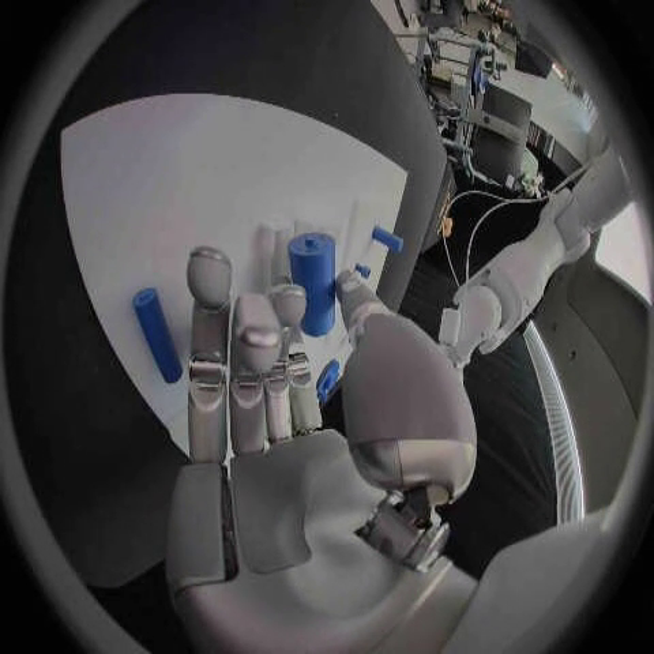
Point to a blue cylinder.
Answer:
(309, 279)

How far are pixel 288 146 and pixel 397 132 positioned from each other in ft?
0.617

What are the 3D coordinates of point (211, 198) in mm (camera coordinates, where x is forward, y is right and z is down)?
(82, -62, -58)

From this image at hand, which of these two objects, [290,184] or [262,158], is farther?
[290,184]

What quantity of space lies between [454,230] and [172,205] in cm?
322.9

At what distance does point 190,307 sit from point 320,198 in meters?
0.124

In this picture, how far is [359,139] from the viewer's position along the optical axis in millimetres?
146

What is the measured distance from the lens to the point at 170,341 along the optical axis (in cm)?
8.3

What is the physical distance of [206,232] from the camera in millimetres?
89

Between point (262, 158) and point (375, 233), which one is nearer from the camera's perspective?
point (262, 158)

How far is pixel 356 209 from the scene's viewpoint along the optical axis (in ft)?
0.611

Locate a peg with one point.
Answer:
(156, 334)

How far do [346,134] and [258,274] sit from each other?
131 millimetres

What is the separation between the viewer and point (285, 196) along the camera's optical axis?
0.118 metres

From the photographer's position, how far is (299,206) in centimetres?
13.1

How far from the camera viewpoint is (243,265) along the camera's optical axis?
0.388 ft

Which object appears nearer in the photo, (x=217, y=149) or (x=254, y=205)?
(x=217, y=149)

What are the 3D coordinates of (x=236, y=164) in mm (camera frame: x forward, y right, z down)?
(83, -49, -75)

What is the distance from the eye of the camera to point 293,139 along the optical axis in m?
0.100
